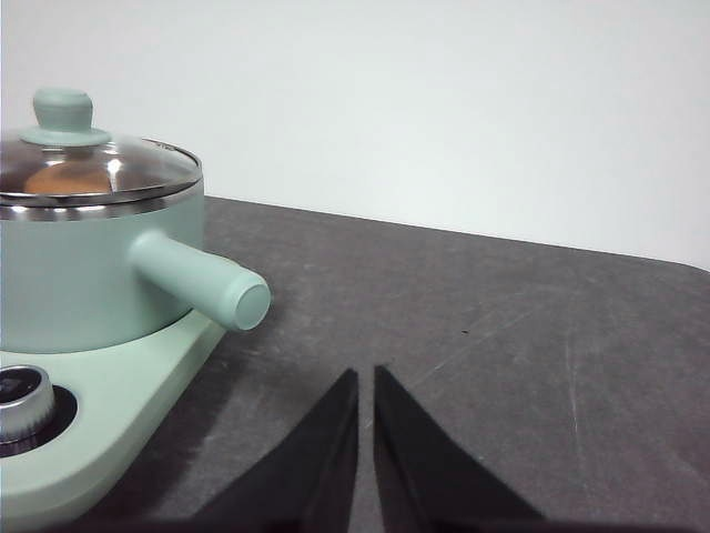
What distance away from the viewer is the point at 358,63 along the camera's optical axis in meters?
0.67

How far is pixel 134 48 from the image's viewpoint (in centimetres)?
68.7

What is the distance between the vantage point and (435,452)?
82mm

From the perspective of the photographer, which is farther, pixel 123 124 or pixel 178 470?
pixel 123 124

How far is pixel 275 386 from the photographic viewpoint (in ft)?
1.20

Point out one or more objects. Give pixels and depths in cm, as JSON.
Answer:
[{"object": "table", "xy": [534, 333], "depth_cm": 48.4}, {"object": "small steamer", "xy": [78, 272], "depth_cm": 26.9}, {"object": "lid", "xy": [94, 167], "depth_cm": 28.3}, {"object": "potatoes", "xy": [67, 179], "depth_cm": 26.5}]

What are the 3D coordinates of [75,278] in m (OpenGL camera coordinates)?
(-0.154, -0.007, -0.270)

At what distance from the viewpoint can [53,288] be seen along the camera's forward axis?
268mm

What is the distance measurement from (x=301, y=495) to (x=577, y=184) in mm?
711

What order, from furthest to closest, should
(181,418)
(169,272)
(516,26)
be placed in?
(516,26), (181,418), (169,272)

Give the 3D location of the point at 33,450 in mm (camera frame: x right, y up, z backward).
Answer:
(-145, -82, -220)

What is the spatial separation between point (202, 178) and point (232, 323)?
0.13 meters

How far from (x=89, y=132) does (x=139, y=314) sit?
11.7cm

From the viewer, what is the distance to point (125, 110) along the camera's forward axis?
72.0cm

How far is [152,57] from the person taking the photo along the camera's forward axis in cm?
68.9

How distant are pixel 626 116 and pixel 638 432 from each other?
1.480 ft

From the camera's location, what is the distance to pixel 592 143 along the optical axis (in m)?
0.67

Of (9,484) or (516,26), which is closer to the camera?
(9,484)
